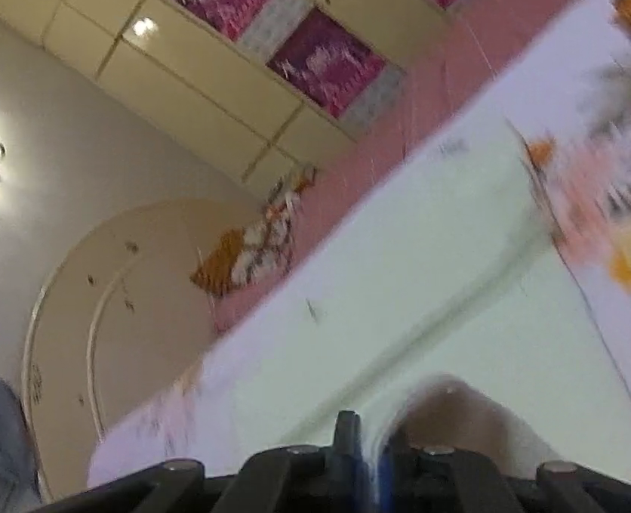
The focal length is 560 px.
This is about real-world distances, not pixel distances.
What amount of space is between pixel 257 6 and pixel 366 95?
2.247 feet

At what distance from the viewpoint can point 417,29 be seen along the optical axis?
2.462 m

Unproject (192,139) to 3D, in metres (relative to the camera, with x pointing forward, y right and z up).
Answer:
(2.837, -0.639, 0.607)

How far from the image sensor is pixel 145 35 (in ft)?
8.385

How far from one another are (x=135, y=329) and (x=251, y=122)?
4.370 ft

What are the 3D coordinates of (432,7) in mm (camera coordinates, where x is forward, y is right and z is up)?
(2400, 513, 1161)

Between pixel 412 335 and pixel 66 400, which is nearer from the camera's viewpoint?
pixel 412 335

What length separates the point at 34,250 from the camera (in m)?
1.852

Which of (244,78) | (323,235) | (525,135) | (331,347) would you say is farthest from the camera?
(244,78)

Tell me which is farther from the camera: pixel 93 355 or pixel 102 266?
pixel 102 266

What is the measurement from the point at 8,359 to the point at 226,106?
5.474 ft

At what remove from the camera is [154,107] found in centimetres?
275.5

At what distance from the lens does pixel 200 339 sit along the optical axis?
6.502 feet

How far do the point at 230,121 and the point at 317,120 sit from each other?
43.6 centimetres

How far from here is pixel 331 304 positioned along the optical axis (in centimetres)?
54.9

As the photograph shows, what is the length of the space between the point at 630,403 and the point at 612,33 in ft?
1.089

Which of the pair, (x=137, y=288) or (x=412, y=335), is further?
(x=137, y=288)

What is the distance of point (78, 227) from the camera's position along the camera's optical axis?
205.3 centimetres

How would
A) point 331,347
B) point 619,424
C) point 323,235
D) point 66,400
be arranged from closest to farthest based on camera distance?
point 619,424 → point 331,347 → point 66,400 → point 323,235

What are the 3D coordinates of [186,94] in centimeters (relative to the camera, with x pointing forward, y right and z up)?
(271.2, -65.5, 81.3)

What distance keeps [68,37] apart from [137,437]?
2.440 metres

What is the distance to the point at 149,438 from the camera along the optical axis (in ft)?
2.628

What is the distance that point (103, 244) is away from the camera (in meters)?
1.997
